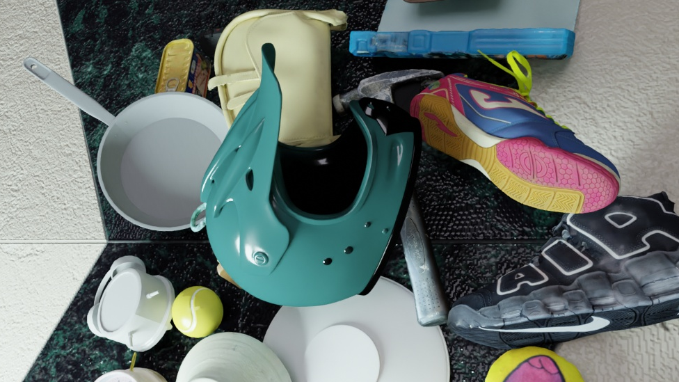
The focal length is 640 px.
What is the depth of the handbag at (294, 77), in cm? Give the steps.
Edges: (209, 80), (331, 79)
Physical size parallel to the image plane: about 15.8 cm
Apparent size = sqrt((331 - 209)^2 + (80 - 79)^2) = 122 px
Depth = focal length * physical size / apparent size = 640 * 15.8 / 122 = 82.9 cm
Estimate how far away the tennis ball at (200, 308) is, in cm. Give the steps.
Edges: (197, 285), (197, 338)
Physical size parallel to the image plane: about 6.7 cm
Apparent size = 338 - 285 = 53 px
Depth = focal length * physical size / apparent size = 640 * 6.7 / 53 = 80.9 cm
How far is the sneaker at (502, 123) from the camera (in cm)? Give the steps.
Edges: (455, 74), (571, 213)
Physical size parallel to the image plane: about 18.5 cm
Apparent size = sqrt((571 - 455)^2 + (213 - 74)^2) = 181 px
Depth = focal length * physical size / apparent size = 640 * 18.5 / 181 = 65.4 cm
